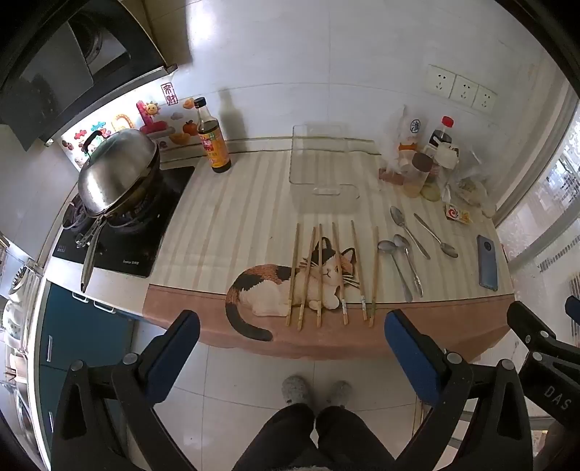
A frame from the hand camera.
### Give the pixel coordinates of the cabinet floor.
not in view

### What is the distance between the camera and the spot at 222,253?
0.481 metres

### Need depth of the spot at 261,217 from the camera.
0.521 metres

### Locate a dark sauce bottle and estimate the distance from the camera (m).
211,140, 0.515 metres

